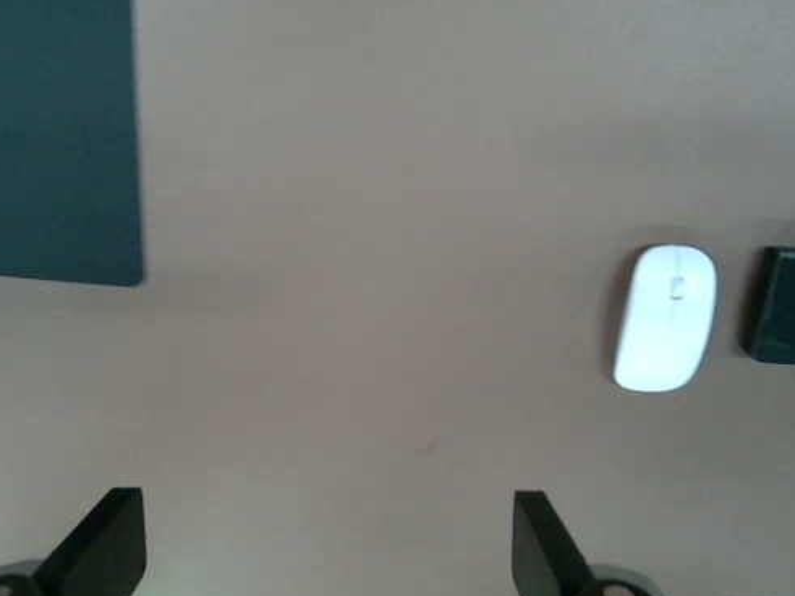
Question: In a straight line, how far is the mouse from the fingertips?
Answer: ~35.0 cm

